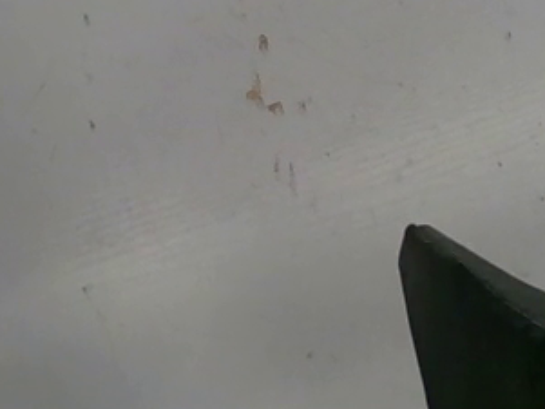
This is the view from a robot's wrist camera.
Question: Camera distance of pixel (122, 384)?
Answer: ~38.1 centimetres

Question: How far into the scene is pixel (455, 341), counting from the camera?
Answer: ~12.0 centimetres

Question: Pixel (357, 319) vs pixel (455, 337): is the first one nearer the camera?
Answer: nope

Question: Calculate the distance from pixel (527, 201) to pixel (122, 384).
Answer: ~23.6 centimetres

